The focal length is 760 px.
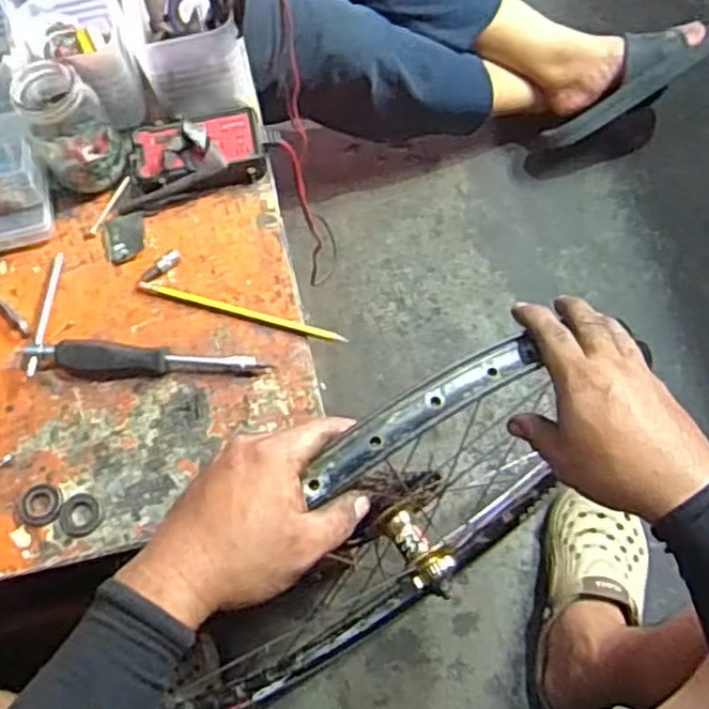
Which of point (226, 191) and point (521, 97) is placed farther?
point (521, 97)

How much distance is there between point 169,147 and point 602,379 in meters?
0.395

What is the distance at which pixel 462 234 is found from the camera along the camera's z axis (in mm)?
1191

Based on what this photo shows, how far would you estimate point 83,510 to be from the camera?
565 millimetres

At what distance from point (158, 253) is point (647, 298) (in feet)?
2.528

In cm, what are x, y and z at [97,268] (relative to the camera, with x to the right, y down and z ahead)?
(-21.2, -7.1, 63.6)

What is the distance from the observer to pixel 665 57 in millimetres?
1066

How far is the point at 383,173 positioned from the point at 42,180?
2.219 feet

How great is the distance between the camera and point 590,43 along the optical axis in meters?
1.066

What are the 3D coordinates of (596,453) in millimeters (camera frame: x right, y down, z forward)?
(151, 62, 472)

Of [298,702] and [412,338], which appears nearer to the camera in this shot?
[298,702]

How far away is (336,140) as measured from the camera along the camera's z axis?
1194 millimetres

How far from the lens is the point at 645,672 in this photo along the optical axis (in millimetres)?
686

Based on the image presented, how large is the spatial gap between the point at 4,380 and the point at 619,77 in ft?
3.007

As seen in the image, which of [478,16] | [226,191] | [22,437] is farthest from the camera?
[478,16]

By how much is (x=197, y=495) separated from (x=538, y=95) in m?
0.885

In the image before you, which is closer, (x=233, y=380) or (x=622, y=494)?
(x=622, y=494)

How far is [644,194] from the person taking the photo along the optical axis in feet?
4.017

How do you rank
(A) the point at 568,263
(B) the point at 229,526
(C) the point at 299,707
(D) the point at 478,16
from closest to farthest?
1. (B) the point at 229,526
2. (C) the point at 299,707
3. (D) the point at 478,16
4. (A) the point at 568,263

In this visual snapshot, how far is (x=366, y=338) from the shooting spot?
111.7cm

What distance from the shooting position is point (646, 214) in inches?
47.44

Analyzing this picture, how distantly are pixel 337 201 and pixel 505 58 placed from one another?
32.6 centimetres

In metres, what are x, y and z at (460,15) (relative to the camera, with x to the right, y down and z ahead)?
(0.147, -0.470, 1.050)
